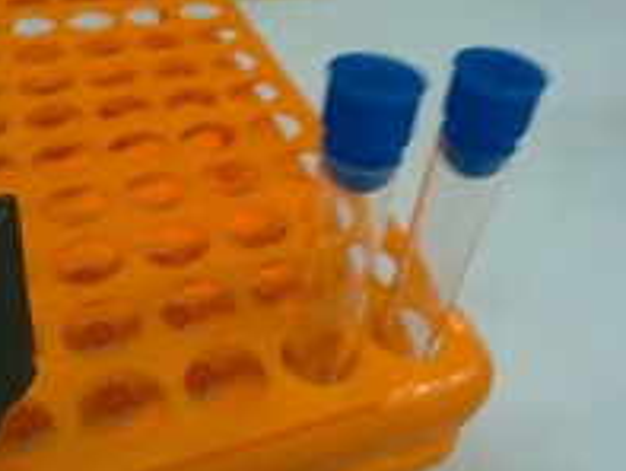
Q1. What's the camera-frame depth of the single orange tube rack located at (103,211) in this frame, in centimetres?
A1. Around 18.9 centimetres.

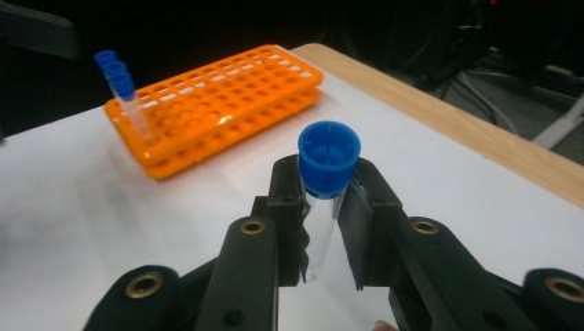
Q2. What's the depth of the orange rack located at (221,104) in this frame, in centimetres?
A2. Around 34.0 centimetres.

